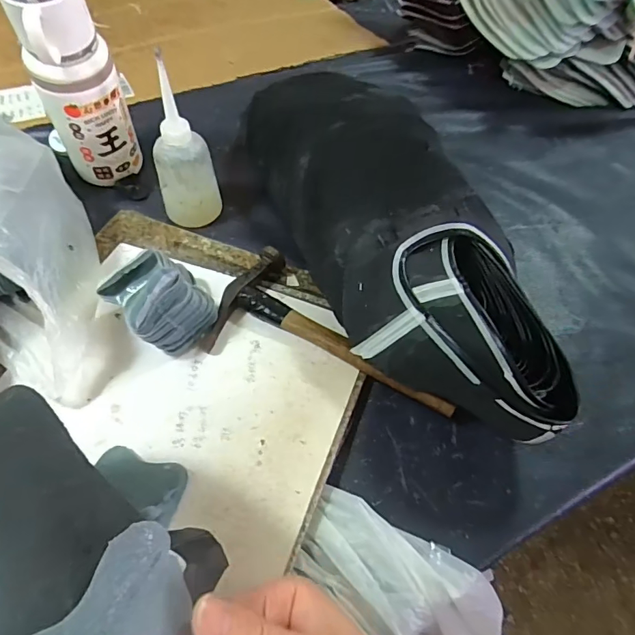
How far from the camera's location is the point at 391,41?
2.700 feet

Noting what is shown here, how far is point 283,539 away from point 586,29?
0.735 m

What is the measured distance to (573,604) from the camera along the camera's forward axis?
95.7 centimetres

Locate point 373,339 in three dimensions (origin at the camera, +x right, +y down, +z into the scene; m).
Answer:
(0.046, 0.018, 0.385)

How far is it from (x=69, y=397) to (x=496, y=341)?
350 millimetres

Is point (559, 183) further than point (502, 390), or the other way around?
point (559, 183)

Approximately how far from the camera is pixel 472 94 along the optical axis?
2.315 feet

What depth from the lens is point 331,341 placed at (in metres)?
0.424

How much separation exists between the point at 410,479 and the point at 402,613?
0.314ft

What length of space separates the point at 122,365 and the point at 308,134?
11.67 inches

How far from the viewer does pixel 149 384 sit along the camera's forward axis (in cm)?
40.5

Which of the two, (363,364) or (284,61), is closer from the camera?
(363,364)

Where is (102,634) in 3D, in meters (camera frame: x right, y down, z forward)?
(-0.075, 0.111, 0.162)

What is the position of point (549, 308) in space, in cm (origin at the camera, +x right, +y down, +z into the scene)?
(24.6, -0.9, 49.0)

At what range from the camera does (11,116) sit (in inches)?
25.31

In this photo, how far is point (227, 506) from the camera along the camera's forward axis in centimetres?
35.0

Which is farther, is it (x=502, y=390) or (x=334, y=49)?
(x=334, y=49)

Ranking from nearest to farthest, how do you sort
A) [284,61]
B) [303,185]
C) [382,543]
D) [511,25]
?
[382,543]
[303,185]
[511,25]
[284,61]

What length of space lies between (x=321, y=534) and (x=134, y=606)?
0.204m

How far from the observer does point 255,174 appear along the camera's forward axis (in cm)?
57.8

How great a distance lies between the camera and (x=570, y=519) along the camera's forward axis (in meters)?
1.060

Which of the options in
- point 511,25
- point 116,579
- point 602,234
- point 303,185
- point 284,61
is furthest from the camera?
point 284,61

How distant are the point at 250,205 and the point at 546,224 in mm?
352
